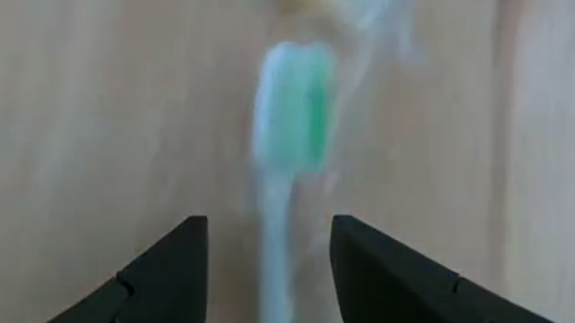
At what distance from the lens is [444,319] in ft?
0.217

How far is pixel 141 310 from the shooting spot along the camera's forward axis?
6.3 cm

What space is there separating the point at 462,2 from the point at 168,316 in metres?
0.129

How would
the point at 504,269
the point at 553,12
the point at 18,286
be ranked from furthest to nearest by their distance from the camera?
the point at 553,12 → the point at 504,269 → the point at 18,286

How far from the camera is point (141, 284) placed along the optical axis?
0.070 metres

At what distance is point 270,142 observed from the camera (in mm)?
123

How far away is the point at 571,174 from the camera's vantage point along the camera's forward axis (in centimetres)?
15.7

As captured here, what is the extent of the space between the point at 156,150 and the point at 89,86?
0.070 ft

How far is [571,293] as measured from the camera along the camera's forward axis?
150mm

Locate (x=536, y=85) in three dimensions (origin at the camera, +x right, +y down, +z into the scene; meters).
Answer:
(0.074, -0.023, 0.157)

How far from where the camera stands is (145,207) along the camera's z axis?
110 millimetres

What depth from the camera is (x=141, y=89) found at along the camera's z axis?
11.3 cm

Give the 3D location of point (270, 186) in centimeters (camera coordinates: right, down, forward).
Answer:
(-0.4, 0.6, 12.1)

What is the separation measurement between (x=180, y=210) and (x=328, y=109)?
0.047 meters

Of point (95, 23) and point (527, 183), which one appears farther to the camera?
point (527, 183)

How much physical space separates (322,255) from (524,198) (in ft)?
0.213

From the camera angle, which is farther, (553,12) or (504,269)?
(553,12)

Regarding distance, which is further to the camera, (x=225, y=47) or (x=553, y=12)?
(x=553, y=12)

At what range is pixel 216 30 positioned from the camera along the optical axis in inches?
4.79

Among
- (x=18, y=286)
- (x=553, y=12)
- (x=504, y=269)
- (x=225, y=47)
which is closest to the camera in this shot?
(x=18, y=286)

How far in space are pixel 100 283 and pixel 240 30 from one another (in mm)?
70

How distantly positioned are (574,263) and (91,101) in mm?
141

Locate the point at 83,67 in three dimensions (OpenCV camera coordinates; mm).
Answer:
(-48, -22, 108)
